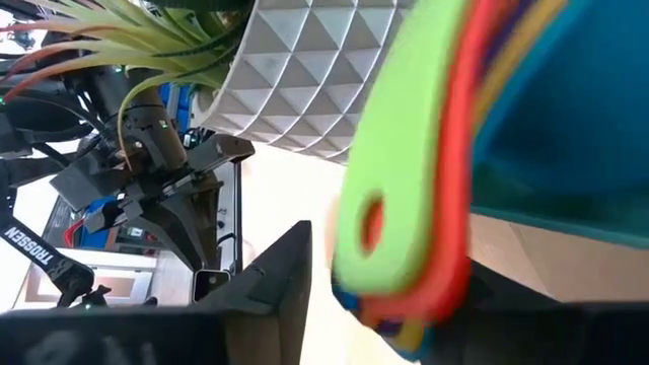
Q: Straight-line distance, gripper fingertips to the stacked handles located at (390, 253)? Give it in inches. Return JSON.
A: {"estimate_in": 2}
